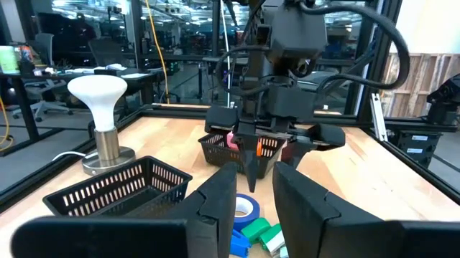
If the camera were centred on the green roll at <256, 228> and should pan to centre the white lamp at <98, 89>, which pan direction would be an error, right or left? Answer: right
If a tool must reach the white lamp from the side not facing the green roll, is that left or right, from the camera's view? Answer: left
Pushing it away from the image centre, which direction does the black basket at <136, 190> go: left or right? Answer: left
